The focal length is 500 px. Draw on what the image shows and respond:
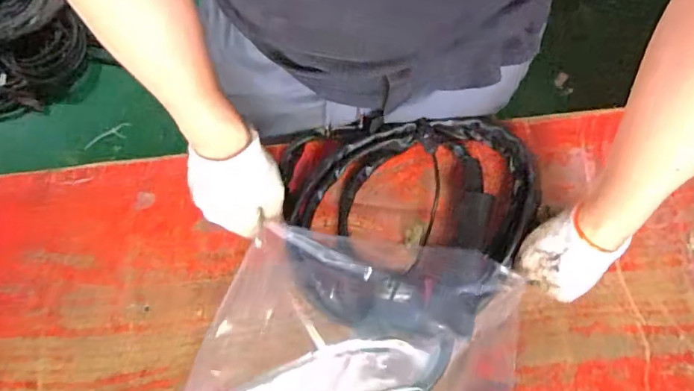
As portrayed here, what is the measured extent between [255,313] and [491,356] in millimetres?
260

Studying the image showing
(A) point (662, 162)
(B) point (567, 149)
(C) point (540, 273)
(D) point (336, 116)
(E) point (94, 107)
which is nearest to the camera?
(A) point (662, 162)

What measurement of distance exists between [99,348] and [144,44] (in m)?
0.350

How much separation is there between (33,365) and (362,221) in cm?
39.9

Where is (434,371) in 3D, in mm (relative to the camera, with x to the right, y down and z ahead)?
(89, 178, 505)

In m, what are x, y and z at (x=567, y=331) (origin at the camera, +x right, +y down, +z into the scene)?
(0.245, 0.151, 0.554)

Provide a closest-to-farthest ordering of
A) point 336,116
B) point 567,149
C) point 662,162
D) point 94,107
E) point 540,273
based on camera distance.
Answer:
point 662,162, point 540,273, point 336,116, point 567,149, point 94,107

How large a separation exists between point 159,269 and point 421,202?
1.029 feet

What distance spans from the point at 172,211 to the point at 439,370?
0.351 meters

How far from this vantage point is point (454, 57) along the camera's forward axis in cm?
42.5

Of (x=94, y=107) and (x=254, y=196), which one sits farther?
(x=94, y=107)

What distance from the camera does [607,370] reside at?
0.543 metres

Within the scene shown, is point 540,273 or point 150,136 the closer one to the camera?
point 540,273

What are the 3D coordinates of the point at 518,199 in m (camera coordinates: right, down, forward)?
(0.185, 0.004, 0.539)

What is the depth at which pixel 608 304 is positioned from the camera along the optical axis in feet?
1.830

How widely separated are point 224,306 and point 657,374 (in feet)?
1.555

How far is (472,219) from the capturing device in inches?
21.61

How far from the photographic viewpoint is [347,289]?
53.5cm

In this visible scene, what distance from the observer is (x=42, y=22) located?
4.621 feet

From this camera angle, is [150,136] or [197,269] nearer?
[197,269]

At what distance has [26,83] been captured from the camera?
55.32 inches

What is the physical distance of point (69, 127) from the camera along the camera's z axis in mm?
1418

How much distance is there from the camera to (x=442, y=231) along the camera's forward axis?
1.823 ft
